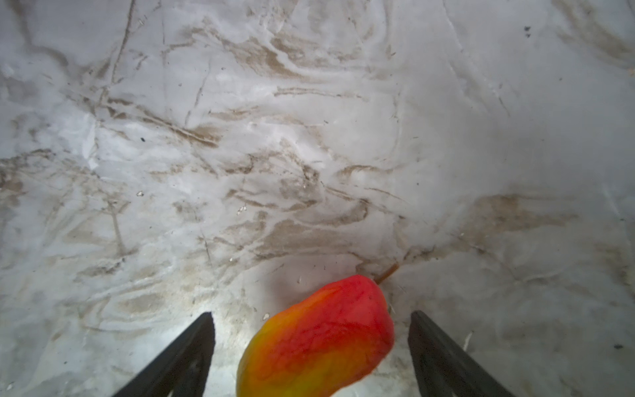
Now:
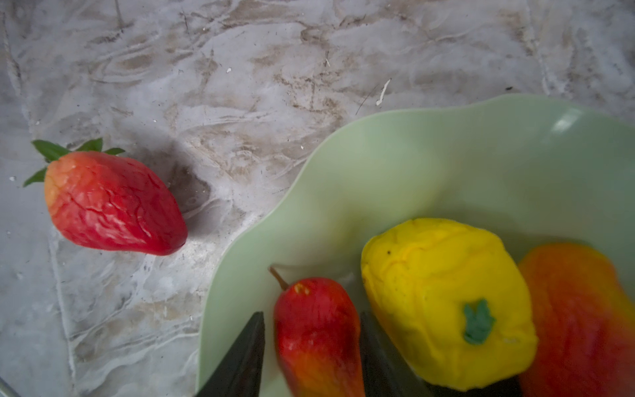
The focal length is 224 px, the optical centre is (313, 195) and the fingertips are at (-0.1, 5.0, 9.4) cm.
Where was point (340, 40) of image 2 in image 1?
[406, 279]
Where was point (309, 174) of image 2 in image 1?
out of view
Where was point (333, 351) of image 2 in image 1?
out of view
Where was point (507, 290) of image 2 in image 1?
out of view
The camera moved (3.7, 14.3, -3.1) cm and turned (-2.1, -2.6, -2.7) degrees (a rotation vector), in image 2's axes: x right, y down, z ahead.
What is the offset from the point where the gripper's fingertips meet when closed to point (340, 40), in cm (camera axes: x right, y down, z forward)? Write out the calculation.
In image 1: (406, 279)
Lens distortion: small
With the camera's turn undone = (406, 279) rotated by (2.1, 2.6, 2.7) degrees = (413, 276)
Disparity in y = 276 − 40 = 236 px
Pixels from centre = 276 − 195 = 81 px
Depth = (focal length × move down − pixels from centre × move ahead) ÷ disparity = (224 × 14.3 − 81 × (-3.1)) ÷ 236 = (3203.2 − (-251.1)) ÷ 236 = 3454.3 ÷ 236 = 14.6 cm
Right of the camera ≈ 1.8 cm
Down from the camera ≈ -9.5 cm
Offset = (right, down, depth) − fingertips = (1.8, -9.5, 14.6) − (-0.1, 5.0, 9.4) = (1.9, -14.5, 5.2) cm
Between the fingers? no
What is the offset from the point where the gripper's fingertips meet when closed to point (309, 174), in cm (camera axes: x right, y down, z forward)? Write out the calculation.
In image 1: out of view, so can't triangulate
Depth ≈ 8.7 cm
Right of the camera = (x − centre x) × depth ÷ focal length = (309 − 313) × 8.7 ÷ 224 = -0.2 cm
Down from the camera = (y − centre y) × depth ÷ focal length = (174 − 195) × 8.7 ÷ 224 = -0.8 cm
Offset = (right, down, depth) − fingertips = (-0.2, -0.8, 8.7) − (-0.1, 5.0, 9.4) = (-0.1, -5.8, -0.7) cm
Between the fingers? no
